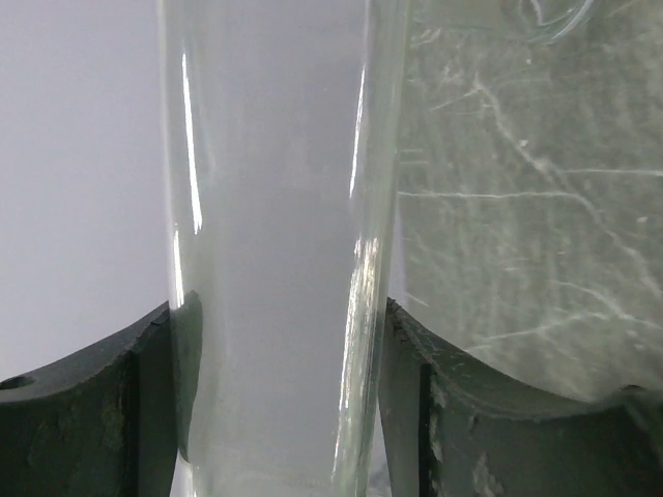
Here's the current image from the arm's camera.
- farther from camera (the surface at column 592, row 135 vs the surface at column 59, row 103): the surface at column 59, row 103
- depth reading for the surface at column 68, row 372: 3.2 inches
- sensor-to-surface at column 38, row 24 distance: 21.8 inches
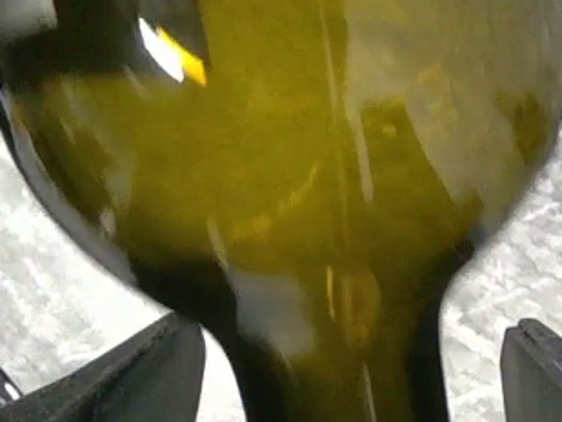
- farther from camera (the surface at column 426, row 146 vs the surface at column 64, row 315): the surface at column 64, row 315
- depth reading for the surface at column 73, row 75: 3.3 inches
- sensor-to-surface at column 395, row 168 distance: 3.3 inches
